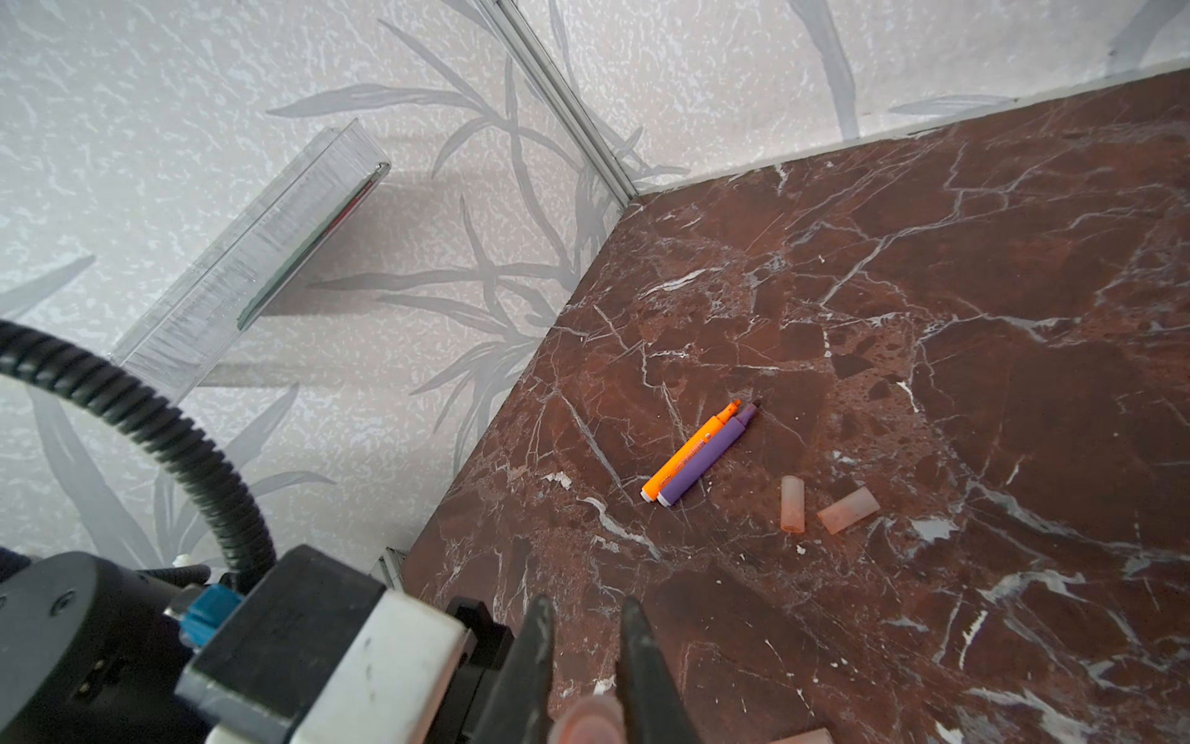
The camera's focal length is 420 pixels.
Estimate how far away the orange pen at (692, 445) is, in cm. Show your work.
Physical size ≈ 12.2 cm
Endpoints: (644, 498), (736, 399)
Size in the image = √((736 − 644)² + (498 − 399)²) = 135 px
Distance = focal length × physical size ÷ size in the image = 420 × 12.2 ÷ 135 = 38.0 cm
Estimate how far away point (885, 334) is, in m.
0.341
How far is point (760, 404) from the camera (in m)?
0.382
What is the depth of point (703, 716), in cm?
28.5
